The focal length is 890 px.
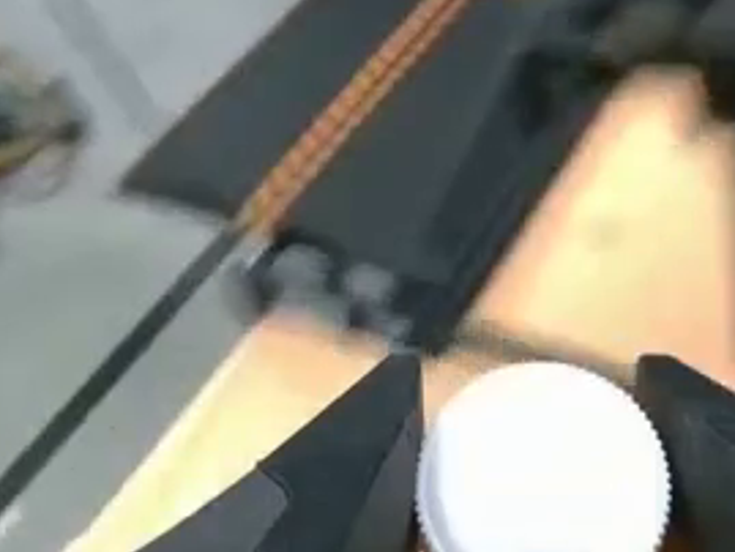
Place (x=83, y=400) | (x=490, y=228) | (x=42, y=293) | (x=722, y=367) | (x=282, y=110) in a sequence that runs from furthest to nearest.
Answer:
(x=282, y=110) → (x=42, y=293) → (x=83, y=400) → (x=490, y=228) → (x=722, y=367)

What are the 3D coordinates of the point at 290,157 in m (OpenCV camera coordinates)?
(-0.179, -0.287, 2.151)

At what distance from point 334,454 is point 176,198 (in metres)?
2.162

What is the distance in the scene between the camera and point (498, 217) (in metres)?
0.573

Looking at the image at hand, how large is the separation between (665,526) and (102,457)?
1.721 meters

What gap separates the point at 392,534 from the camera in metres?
0.084

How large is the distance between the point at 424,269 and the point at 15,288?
1.786m

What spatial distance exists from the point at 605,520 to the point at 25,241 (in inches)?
92.07

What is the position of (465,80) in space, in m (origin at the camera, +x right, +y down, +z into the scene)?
(0.244, -0.478, 2.143)

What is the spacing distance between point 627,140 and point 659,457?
55.9 centimetres

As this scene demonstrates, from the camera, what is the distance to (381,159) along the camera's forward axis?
2036mm

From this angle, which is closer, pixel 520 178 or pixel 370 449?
pixel 370 449

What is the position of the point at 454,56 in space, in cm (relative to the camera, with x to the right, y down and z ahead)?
(22.6, -56.1, 223.2)

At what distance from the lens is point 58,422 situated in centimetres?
179.3

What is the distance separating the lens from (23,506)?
65.86 inches

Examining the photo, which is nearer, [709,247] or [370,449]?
[370,449]

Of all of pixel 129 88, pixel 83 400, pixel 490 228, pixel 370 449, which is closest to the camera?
pixel 370 449

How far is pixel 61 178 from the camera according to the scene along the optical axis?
240.9 cm

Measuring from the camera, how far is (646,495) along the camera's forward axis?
0.277ft

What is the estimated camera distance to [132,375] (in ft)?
5.977

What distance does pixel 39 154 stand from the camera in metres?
2.520

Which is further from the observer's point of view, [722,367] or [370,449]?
[722,367]

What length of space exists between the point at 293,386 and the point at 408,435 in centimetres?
26.8
